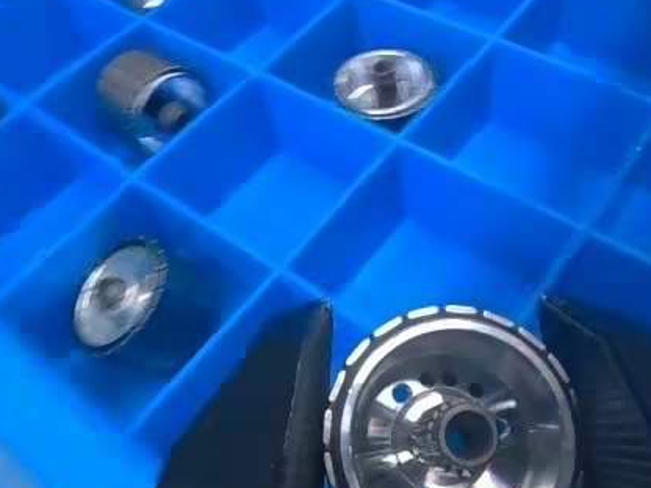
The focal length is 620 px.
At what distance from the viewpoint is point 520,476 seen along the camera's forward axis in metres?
0.077

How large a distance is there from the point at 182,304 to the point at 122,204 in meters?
0.035

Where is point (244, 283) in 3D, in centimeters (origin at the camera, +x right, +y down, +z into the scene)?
(-2.2, 1.1, 17.2)

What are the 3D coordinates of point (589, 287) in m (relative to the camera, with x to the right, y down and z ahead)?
(0.071, 0.012, 0.161)

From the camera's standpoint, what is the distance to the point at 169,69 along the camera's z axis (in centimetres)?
21.0

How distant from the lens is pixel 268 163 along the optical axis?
0.222 m

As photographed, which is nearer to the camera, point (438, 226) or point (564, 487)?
point (564, 487)

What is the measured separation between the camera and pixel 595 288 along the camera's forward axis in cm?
16.0

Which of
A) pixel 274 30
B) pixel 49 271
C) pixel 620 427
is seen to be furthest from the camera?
pixel 274 30

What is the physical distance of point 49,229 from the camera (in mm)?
213

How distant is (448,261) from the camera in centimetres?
18.7

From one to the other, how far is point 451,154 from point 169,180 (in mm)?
92

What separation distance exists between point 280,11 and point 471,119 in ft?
0.316

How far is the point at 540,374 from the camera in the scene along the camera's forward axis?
0.269 ft

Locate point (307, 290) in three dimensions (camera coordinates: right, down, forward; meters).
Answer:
(-0.005, 0.012, 0.153)

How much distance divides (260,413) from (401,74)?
16.4 cm

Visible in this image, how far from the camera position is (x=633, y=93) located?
17.6 cm

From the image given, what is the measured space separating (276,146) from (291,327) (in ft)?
0.464

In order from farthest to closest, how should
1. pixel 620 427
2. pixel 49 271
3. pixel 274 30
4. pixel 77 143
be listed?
pixel 274 30 > pixel 77 143 > pixel 49 271 > pixel 620 427

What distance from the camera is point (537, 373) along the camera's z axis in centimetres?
8.2

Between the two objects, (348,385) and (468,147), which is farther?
(468,147)

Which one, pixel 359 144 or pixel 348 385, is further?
pixel 359 144

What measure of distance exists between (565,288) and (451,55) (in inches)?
3.65
